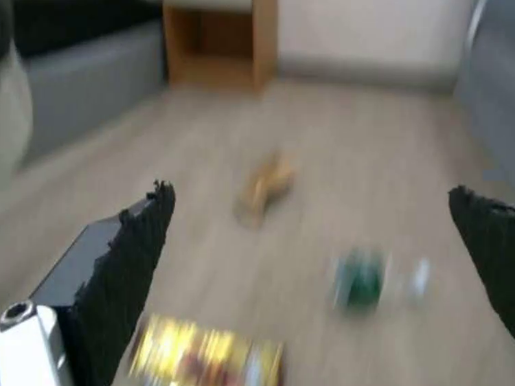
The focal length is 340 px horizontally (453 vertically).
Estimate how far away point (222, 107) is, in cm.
129.1
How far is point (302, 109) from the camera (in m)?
1.283
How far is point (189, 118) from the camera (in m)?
1.194
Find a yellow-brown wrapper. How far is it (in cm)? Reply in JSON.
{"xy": [206, 370], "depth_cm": 45.1}
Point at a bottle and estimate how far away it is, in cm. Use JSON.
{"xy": [362, 279], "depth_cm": 51.2}
